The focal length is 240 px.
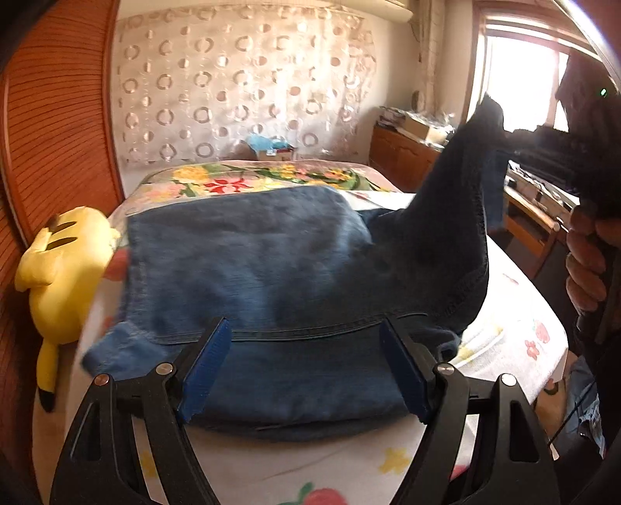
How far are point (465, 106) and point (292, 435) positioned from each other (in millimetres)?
2216

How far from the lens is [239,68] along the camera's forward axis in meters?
1.347

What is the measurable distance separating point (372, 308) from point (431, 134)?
6.024ft

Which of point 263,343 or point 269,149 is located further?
point 269,149

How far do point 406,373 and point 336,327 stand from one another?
0.340 ft

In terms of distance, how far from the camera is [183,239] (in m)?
0.219

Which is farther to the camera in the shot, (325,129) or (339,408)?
(325,129)

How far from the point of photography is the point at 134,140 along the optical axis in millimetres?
1408

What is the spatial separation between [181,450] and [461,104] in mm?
2255

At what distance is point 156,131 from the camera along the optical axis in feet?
4.739

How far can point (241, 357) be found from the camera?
6.07 inches

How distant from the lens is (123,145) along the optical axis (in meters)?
1.390

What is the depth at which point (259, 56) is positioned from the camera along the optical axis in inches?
52.16

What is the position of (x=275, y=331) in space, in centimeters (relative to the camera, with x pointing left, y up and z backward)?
(2.2, -5.3, -17.3)

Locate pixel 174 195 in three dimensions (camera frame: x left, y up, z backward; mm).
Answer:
(553, 275, -887)

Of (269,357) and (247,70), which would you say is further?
(247,70)

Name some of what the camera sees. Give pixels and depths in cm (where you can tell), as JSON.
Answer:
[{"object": "yellow plush toy", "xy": [62, 264]}, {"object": "patterned curtain", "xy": [241, 89], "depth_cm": 147.5}, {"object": "lifted leg", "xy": [458, 202]}, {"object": "flowered bed", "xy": [516, 334]}]

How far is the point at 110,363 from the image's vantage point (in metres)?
0.106
